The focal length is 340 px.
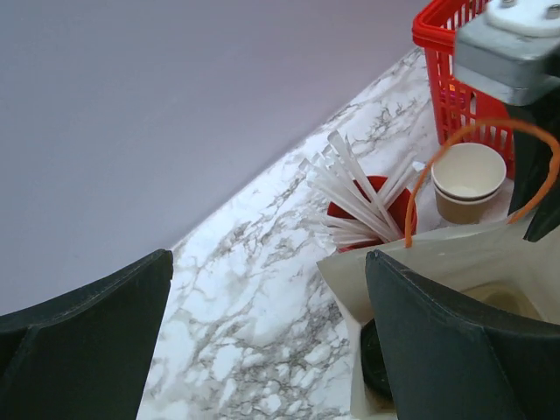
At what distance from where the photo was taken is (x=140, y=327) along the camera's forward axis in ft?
0.379

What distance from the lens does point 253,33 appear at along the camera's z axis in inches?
20.66

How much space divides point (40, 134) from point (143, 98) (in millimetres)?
138

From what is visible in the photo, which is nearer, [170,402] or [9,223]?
[9,223]

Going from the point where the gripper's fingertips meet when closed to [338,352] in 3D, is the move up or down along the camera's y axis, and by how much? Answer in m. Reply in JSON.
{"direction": "down", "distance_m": 0.177}

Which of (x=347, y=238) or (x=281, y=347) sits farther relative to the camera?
(x=281, y=347)

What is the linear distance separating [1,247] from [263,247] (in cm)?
39.4

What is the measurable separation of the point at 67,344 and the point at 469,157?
1.639 ft

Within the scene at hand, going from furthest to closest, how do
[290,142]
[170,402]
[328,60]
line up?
[290,142] > [328,60] > [170,402]

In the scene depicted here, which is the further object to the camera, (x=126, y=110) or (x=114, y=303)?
(x=126, y=110)

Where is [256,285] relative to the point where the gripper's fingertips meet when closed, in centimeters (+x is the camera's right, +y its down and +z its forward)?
(-3.7, 10.2, 42.9)

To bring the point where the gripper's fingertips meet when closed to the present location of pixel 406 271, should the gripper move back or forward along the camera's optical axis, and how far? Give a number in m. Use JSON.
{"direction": "back", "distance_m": 0.035}

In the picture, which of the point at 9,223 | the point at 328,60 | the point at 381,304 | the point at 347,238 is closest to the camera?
the point at 381,304

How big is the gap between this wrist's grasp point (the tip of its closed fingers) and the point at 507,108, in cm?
16.6

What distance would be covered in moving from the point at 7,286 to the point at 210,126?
0.409 metres

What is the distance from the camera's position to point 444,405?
0.258 feet

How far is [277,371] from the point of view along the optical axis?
0.496 m

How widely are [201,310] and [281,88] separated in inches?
16.34

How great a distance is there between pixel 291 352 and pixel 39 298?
0.441 metres

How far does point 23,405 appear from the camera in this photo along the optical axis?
0.067m

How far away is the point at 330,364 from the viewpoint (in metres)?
0.479

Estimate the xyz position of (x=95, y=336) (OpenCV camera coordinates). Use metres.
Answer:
(-0.049, 0.032, 0.089)

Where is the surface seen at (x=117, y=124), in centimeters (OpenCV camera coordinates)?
(-23.6, -12.8, 48.8)

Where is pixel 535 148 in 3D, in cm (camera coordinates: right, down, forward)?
(15.4, -4.0, 20.7)

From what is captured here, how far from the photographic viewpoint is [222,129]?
598 millimetres

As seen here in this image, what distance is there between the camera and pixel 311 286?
1.792 ft

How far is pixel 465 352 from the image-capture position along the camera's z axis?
69mm
